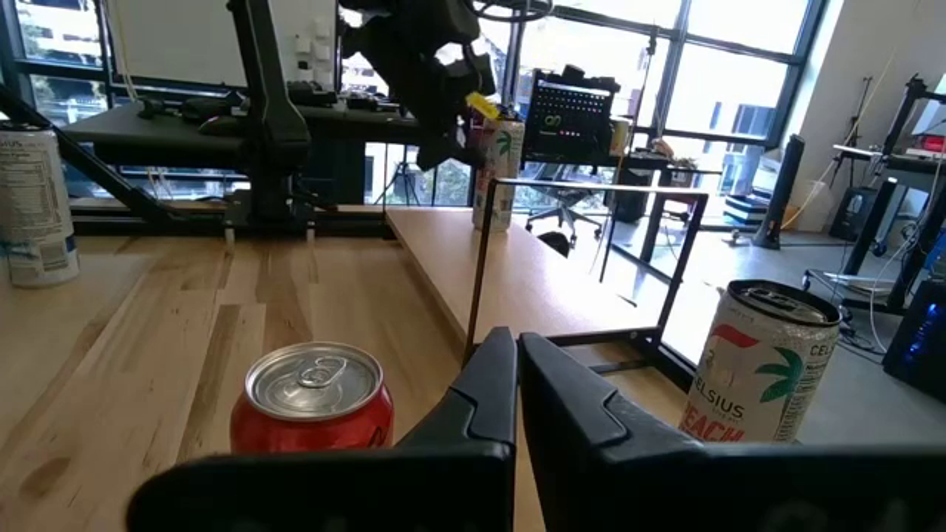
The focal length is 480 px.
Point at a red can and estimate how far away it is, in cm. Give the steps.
Location: (318, 399)
Opposite edges: (238, 400), (388, 392)
Size in pixels = √((388 - 238)² + (400 - 392)²) = 150 px
Real size ≈ 5.7 cm
Distance = focal length · real size / size in pixels = 480 · 5.7 / 150 = 18.2 cm
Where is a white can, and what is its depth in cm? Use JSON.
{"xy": [503, 155], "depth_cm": 65.3}
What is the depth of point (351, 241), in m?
0.72
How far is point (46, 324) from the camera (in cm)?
41.8
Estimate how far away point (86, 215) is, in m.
0.64
